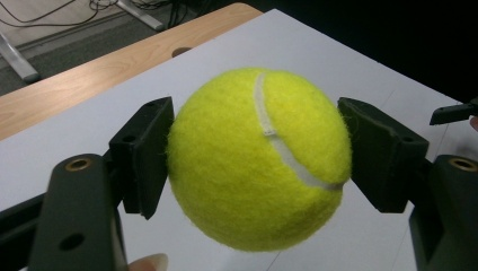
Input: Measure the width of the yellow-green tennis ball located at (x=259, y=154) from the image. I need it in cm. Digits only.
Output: 6.5
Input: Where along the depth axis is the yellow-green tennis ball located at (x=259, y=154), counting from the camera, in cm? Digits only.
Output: 7.2
